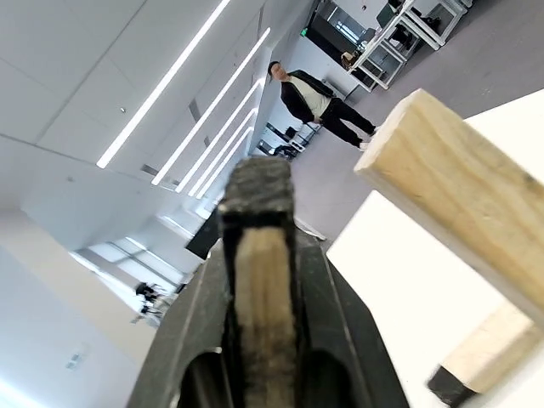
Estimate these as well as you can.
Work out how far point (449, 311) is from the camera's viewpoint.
29.5cm.
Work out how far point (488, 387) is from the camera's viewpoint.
21.5cm.
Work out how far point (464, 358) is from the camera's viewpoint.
23.0cm.
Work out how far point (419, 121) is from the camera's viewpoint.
10.0cm.
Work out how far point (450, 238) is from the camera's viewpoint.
10.6cm.
